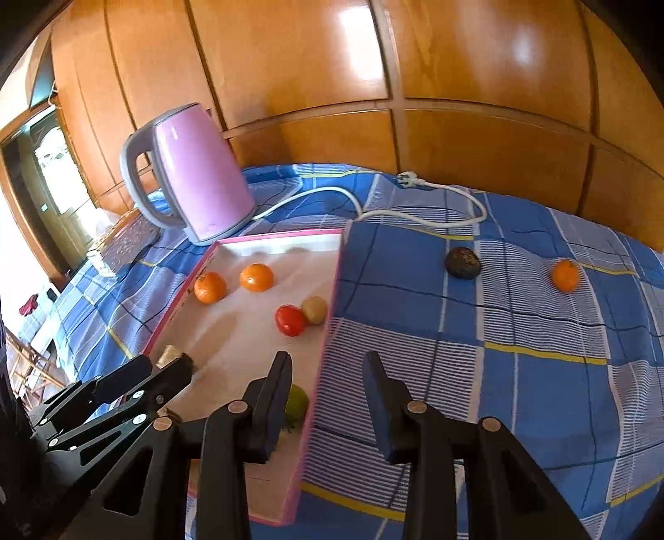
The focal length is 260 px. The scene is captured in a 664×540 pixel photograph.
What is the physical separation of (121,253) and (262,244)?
14.95 inches

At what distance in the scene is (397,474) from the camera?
13.7 centimetres

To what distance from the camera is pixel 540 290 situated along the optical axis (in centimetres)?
21.4

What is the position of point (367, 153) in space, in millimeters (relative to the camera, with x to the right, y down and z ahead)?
(76, -256, 426)

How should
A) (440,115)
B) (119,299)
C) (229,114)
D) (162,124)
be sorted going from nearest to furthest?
(162,124) < (440,115) < (119,299) < (229,114)

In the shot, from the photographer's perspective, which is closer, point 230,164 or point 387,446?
point 387,446

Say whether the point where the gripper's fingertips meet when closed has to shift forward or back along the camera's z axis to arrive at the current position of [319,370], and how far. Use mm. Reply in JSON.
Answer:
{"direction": "forward", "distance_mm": 47}

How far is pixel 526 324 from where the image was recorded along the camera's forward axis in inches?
7.76

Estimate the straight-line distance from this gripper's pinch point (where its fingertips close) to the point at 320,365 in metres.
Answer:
0.053

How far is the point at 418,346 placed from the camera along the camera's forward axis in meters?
0.210

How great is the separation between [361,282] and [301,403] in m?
0.153

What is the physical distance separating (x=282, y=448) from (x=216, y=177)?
37.8 cm

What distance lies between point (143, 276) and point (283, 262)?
0.318m

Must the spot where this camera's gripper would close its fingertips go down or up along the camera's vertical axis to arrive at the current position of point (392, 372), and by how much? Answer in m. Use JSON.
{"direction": "down", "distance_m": 0.031}

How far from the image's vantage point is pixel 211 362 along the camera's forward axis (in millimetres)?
229

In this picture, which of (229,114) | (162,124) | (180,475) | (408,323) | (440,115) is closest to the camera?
(180,475)

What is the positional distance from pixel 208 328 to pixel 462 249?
11.69 inches

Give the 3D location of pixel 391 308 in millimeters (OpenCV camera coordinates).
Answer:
(64, 17, 245)

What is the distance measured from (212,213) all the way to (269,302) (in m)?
0.210

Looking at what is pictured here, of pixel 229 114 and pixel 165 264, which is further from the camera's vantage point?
pixel 229 114

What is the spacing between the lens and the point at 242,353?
232 millimetres

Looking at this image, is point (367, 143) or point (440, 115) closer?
point (440, 115)

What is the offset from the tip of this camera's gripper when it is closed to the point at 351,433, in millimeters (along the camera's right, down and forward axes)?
(17, 68, 36)

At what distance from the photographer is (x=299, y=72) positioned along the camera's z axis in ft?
1.114

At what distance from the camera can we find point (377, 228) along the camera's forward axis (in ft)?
1.058

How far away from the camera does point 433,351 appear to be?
204 mm

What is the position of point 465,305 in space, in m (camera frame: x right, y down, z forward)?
(0.140, 0.015, 0.230)
